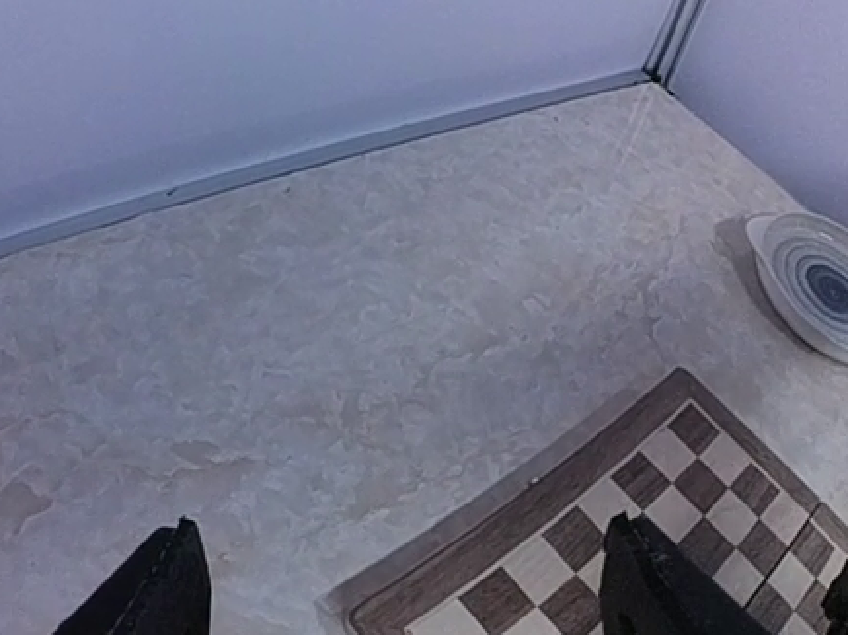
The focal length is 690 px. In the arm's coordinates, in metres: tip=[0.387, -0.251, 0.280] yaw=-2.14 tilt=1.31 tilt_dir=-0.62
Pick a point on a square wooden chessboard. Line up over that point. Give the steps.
Square wooden chessboard: pixel (501, 608)
Spot straight below the gripper: below the picture
Gap right in the picture ≈ 0.095 m
Gap up in the picture ≈ 0.065 m
Picture right, in the arm's axes = (cos(yaw), sin(yaw)) = (cos(-2.14), sin(-2.14)) = (-0.539, -0.842)
Picture up, in the arm's axes = (-sin(yaw), cos(yaw)) = (0.842, -0.539)
Move = gap right * picture right + gap up * picture up = 0.095 * (-0.539, -0.842) + 0.065 * (0.842, -0.539) = (0.004, -0.115) m
New position = tip + move = (0.387, -0.251) + (0.004, -0.115) = (0.391, -0.366) m
Length of the move = sqrt(0.004^2 + (-0.115)^2) = 0.115 m
Lined up before the move (within 0.02 m)? 0.115 >= 0.02, so no
